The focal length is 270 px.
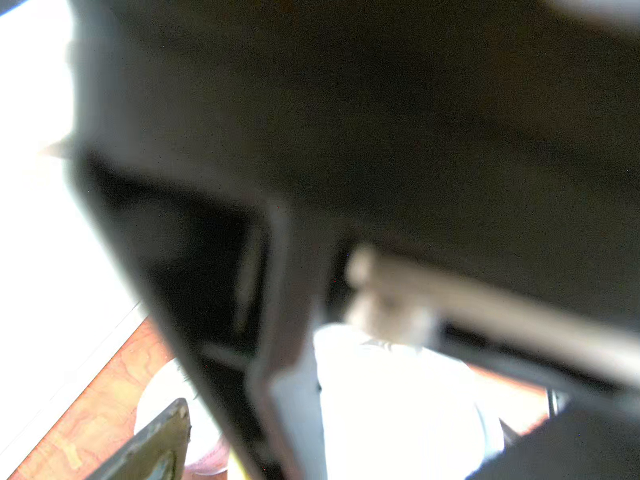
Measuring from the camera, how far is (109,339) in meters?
0.285

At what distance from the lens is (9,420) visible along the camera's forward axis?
8.75 inches

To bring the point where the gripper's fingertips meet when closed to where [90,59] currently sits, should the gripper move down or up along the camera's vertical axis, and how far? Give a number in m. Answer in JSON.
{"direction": "up", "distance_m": 0.075}

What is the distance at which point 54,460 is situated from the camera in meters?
0.241

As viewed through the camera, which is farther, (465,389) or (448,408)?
(465,389)

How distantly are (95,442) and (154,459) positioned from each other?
270mm

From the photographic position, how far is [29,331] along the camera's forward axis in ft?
0.736

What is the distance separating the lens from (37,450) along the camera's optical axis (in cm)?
24.3

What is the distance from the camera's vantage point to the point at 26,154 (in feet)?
0.672

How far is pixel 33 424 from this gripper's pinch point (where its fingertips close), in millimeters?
312

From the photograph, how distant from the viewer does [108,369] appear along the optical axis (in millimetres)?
287

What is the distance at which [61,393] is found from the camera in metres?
0.253

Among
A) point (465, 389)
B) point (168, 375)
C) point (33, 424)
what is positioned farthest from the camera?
point (33, 424)

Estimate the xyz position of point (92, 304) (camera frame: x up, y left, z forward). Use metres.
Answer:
(-0.059, 0.221, 0.264)

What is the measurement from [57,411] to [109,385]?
0.131 feet

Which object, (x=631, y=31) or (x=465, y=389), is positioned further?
(x=465, y=389)

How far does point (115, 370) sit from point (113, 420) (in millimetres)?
48

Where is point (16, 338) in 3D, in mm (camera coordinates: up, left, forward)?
(-74, 244, 217)

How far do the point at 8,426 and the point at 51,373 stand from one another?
4.2 cm

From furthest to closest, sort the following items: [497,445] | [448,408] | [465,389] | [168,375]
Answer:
[168,375], [465,389], [448,408], [497,445]

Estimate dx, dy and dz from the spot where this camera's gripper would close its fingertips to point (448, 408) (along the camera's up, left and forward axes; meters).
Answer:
(-0.039, -0.075, 0.063)

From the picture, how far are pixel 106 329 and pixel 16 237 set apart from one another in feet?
0.373

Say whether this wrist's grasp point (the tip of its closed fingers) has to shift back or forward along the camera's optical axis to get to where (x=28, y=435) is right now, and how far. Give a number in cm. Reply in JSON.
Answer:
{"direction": "forward", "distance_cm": 14.4}

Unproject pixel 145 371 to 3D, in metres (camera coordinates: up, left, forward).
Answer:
(-0.130, 0.183, 0.282)

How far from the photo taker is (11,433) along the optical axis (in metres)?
0.225

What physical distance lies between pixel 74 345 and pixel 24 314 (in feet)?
0.174
